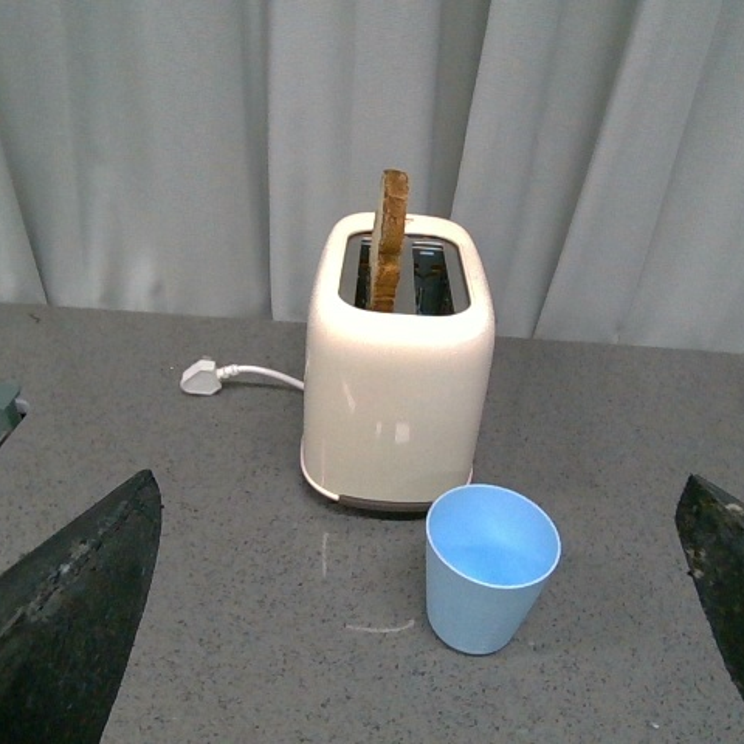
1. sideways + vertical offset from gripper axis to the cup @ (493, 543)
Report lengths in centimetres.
right by 8 / down by 23
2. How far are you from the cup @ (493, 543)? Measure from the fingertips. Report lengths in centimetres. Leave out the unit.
33
